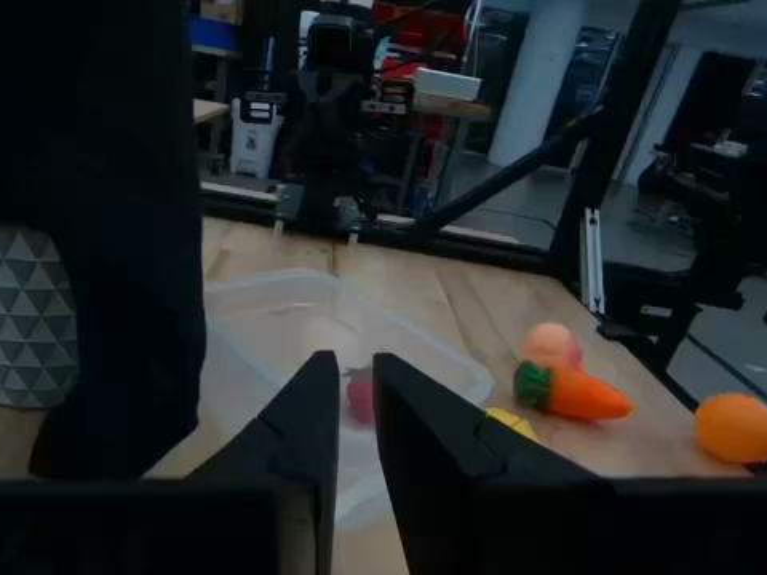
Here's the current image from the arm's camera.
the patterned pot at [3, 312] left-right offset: Left 18.9 centimeters.
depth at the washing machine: Not in the image.
